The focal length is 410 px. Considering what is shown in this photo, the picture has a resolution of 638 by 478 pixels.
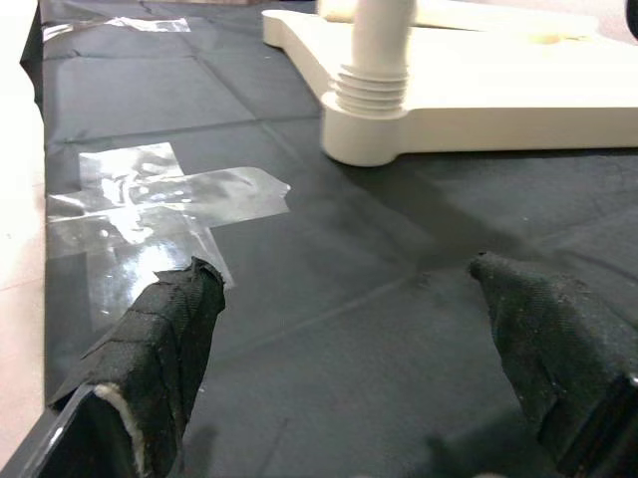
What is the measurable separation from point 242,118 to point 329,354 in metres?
0.24

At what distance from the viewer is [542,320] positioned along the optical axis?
7.7 centimetres

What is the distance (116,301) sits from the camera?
6.71 inches

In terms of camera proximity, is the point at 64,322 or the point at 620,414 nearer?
the point at 620,414

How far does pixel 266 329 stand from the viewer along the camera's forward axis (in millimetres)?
164

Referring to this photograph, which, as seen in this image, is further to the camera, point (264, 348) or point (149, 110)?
point (149, 110)

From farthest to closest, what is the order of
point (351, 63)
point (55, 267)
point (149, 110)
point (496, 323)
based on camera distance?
point (149, 110)
point (351, 63)
point (55, 267)
point (496, 323)

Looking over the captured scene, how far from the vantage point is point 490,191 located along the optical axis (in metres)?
0.27

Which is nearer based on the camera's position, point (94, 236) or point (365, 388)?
point (365, 388)

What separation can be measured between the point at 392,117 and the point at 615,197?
0.17 meters

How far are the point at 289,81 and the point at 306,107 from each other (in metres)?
0.07

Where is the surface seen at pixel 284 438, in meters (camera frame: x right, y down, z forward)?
(-0.012, 0.064, 0.129)

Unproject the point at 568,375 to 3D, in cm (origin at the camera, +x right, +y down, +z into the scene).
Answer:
(4.3, 2.4, 7.0)

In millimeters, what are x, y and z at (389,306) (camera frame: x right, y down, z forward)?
(30, 30, 180)

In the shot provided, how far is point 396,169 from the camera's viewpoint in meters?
0.28

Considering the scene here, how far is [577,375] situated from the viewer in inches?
2.66

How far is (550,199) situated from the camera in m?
0.27

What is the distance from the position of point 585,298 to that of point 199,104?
342 millimetres

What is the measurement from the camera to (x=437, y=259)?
0.683 ft

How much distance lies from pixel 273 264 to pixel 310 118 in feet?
0.61

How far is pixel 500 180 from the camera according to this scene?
27.8 centimetres

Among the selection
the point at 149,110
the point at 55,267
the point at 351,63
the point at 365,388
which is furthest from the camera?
the point at 149,110

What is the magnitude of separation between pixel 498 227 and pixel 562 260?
37 millimetres
